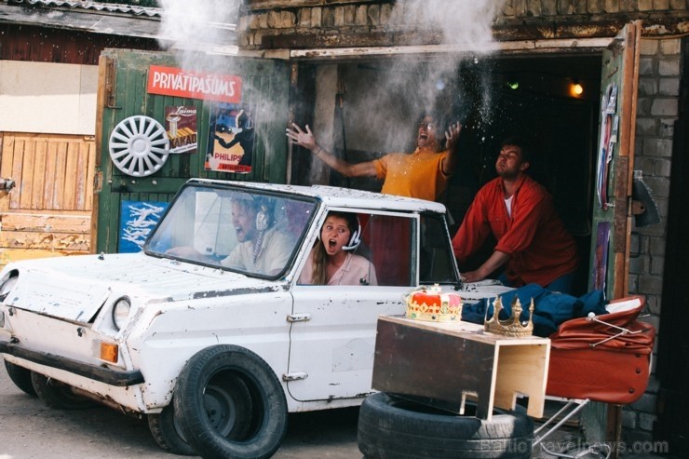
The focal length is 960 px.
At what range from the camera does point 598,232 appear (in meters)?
6.77

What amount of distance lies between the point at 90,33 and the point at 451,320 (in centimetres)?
959

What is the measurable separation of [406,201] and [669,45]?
2149 millimetres

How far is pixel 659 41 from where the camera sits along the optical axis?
6785 mm

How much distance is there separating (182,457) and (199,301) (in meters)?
0.90

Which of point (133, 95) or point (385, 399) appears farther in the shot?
point (133, 95)

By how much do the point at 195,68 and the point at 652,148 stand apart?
4.28 m

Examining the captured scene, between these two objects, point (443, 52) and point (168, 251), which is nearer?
point (168, 251)

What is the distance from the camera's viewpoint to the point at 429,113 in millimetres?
10312

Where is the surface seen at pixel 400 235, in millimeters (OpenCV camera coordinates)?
(392, 39, 6668)

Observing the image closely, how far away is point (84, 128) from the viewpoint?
13211 millimetres

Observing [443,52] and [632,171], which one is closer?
[632,171]

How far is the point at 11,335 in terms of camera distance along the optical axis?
19.6ft

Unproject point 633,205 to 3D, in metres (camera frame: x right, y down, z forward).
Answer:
(1.81, -0.15, 5.99)

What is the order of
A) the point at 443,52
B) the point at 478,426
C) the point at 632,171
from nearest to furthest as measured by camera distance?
the point at 478,426, the point at 632,171, the point at 443,52

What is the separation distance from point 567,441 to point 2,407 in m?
3.84

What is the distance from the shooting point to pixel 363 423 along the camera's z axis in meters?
4.88

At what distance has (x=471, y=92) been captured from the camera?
10383mm

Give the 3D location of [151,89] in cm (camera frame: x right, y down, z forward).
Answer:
(-178, -129, 884)

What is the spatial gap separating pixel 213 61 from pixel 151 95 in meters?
0.66

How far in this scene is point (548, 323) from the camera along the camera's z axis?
17.4ft

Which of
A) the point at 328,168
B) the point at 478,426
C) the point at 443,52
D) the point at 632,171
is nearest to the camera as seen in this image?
the point at 478,426

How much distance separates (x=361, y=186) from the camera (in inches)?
415
